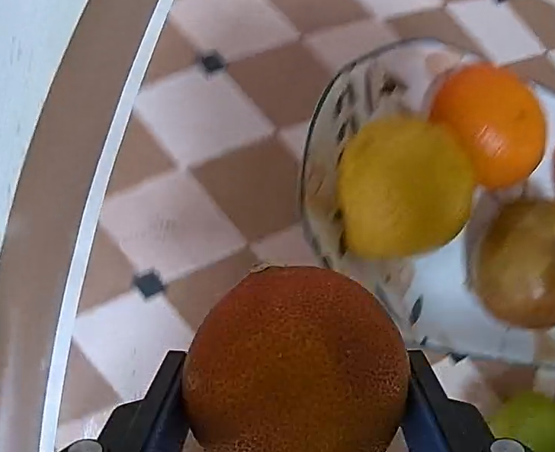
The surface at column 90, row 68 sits 9.0in from the camera.
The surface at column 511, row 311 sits 7.6in from the camera.
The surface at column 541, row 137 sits 7.9in from the camera.
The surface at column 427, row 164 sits 6.9in from the camera.
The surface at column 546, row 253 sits 7.2in from the camera.
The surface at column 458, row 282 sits 9.2in from the camera.
